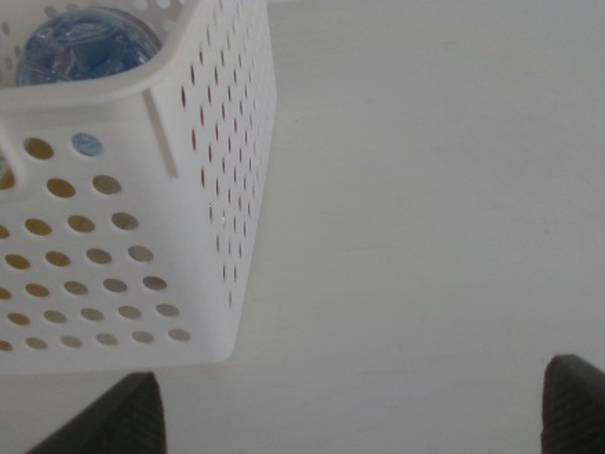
In the wrist camera image, the vertical offset of the bottle at x=93, y=42 from the gripper's pointing line is 5.0 cm up.
The axial distance from the jaws to the bottle at x=93, y=42 is 23.2 cm.
In the left-right direction, the bottle at x=93, y=42 is displaced from the claw by 12.6 cm to the left.
